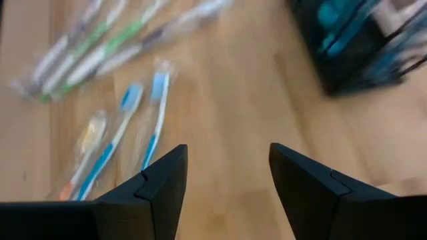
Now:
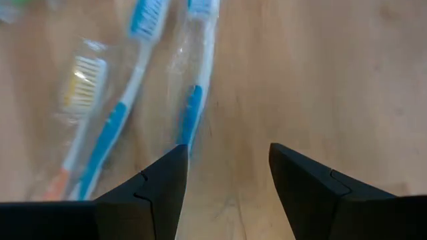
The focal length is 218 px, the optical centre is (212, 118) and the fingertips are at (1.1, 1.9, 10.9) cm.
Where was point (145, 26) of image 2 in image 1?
[129, 103]
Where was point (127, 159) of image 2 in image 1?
[109, 177]
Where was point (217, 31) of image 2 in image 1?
[166, 106]
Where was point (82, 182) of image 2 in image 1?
[81, 190]
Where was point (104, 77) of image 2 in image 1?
[103, 130]
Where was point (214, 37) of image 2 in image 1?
[164, 109]
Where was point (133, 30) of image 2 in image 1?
[123, 105]
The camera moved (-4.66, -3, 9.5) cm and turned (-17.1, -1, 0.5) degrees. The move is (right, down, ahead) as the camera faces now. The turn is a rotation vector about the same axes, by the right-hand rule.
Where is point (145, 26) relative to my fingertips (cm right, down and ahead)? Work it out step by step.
Match in image 1: (129, 103)
Lens distortion: small
Without the rotation = (129, 103) rotated by (17.1, 1, -0.5) degrees = (127, 35)
Disparity in x = 127 - 145 = -18 px
Pixels from centre = 127 - 212 = -85 px
Depth = (focal length * move right - pixels from centre * move ahead) / disparity = (218 * (-4.66) - (-85) * 9.5) / (-18) = (-1015.88 - (-807.5)) / (-18) = -208.38 / (-18) = 11.6 cm
Right of the camera = (x - centre x) * depth / focal length = (145 - 212) * 11.6 / 218 = -3.6 cm
Down from the camera = (y - centre y) * depth / focal length = (26 - 118) * 11.6 / 218 = -4.9 cm
Offset = (right, down, depth) - fingertips = (-3.6, -4.9, 11.6) - (1.1, 1.9, 10.9) = (-4.7, -6.8, 0.7) cm
Between the fingers? no
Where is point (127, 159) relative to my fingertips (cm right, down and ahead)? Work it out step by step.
Match in image 1: (109, 177)
Lens distortion: small
Without the rotation = (109, 177) rotated by (17.1, 1, -0.5) degrees = (117, 111)
Disparity in y = 111 - 159 = -48 px
Pixels from centre = 111 - 118 = -7 px
Depth = (focal length * move down - pixels from centre * move ahead) / disparity = (218 * (-3) - (-7) * 9.5) / (-48) = (-654 - (-66.5)) / (-48) = -587.5 / (-48) = 12.2 cm
Right of the camera = (x - centre x) * depth / focal length = (127 - 212) * 12.2 / 218 = -4.8 cm
Down from the camera = (y - centre y) * depth / focal length = (159 - 118) * 12.2 / 218 = 2.3 cm
Offset = (right, down, depth) - fingertips = (-4.8, 2.3, 12.2) - (1.1, 1.9, 10.9) = (-5.9, 0.4, 1.3) cm
Between the fingers? no
